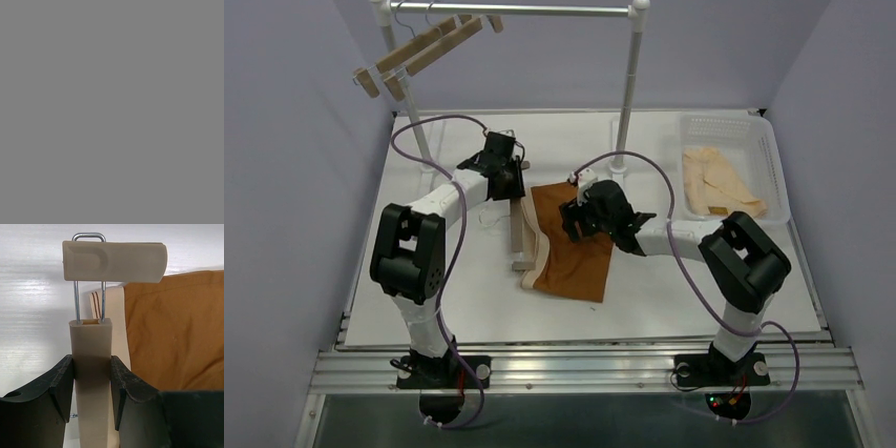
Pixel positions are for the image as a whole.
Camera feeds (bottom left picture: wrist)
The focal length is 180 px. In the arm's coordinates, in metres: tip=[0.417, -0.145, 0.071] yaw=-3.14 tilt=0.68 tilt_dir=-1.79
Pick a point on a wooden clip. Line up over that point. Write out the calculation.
Wooden clip: at (114, 261)
Going straight down, the gripper lands at: (92, 358)
Gap right in the picture ≈ 0.007 m
Gap up in the picture ≈ 0.067 m
Picture right, in the arm's axes = (cos(yaw), sin(yaw)) = (cos(-3.14), sin(-3.14)) = (-1.000, -0.002)
Picture up, in the arm's axes = (-sin(yaw), cos(yaw)) = (0.002, -1.000)
Move = gap right * picture right + gap up * picture up = 0.007 * (-1.000, -0.002) + 0.067 * (0.002, -1.000) = (-0.007, -0.067) m
New position = tip + move = (0.417, -0.145) + (-0.007, -0.067) = (0.410, -0.212) m
Distance to move = sqrt((-0.007)^2 + (-0.067)^2) = 0.067 m
Lined up already (within 0.02 m)? 0.067 >= 0.02, so no
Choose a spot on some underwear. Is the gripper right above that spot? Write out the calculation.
Underwear: at (182, 331)
Going straight down, the gripper lands at: (92, 358)
Gap right in the picture ≈ 0.116 m
Gap up in the picture ≈ 0.008 m
Picture right, in the arm's axes = (cos(yaw), sin(yaw)) = (cos(-3.14), sin(-3.14)) = (-1.000, -0.002)
Picture up, in the arm's axes = (-sin(yaw), cos(yaw)) = (0.002, -1.000)
Move = gap right * picture right + gap up * picture up = 0.116 * (-1.000, -0.002) + 0.008 * (0.002, -1.000) = (-0.116, -0.008) m
New position = tip + move = (0.417, -0.145) + (-0.116, -0.008) = (0.301, -0.153) m
Distance to move = sqrt((-0.116)^2 + (-0.008)^2) = 0.116 m
Lined up (within 0.02 m)? 0.116 >= 0.02, so no
